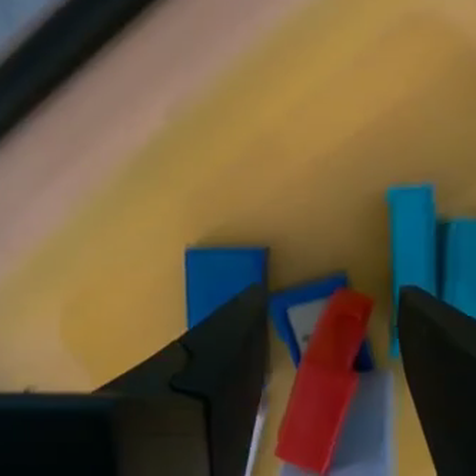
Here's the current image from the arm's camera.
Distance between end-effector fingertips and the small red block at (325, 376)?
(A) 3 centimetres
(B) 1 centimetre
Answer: (A) 3 centimetres
